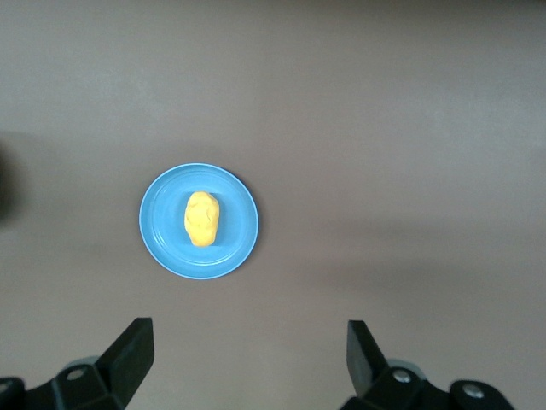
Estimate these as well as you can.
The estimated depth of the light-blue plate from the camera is 56.4 centimeters.
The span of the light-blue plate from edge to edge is 19.9 centimeters.
